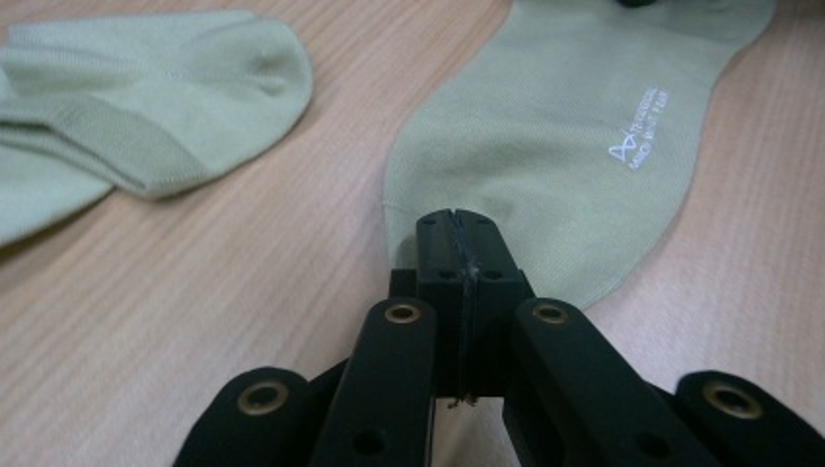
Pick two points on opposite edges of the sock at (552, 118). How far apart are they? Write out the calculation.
Real size ≈ 7.7 cm
Edges: (460, 74), (688, 183)
Apparent size = sqrt((688 - 460)^2 + (183 - 74)^2) = 253 px
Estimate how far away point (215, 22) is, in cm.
14.9
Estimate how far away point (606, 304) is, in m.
0.098
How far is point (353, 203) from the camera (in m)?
0.126
